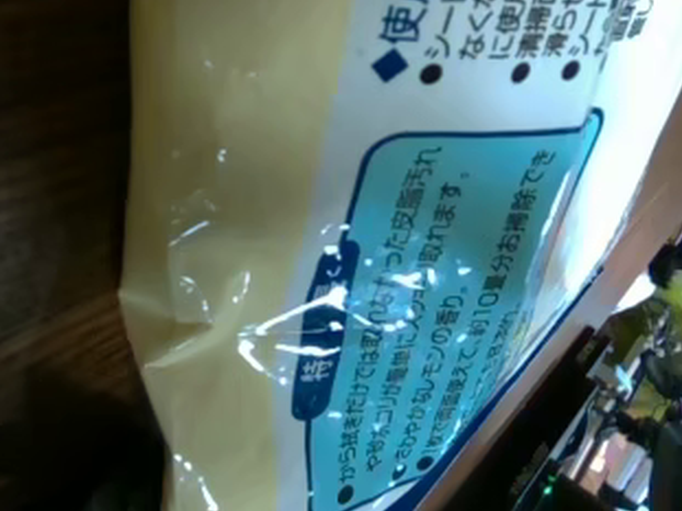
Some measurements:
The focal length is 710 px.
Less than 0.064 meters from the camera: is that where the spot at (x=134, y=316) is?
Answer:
No
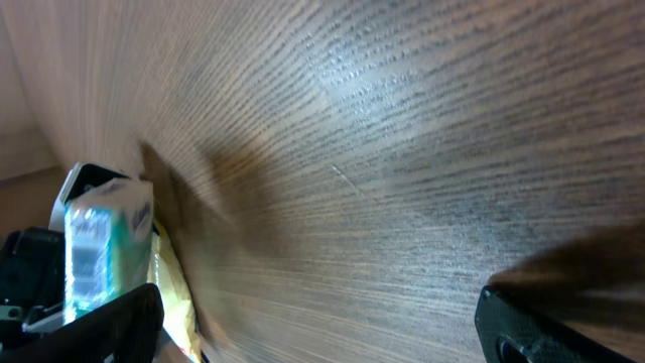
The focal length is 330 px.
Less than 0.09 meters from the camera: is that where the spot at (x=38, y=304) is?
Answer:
No
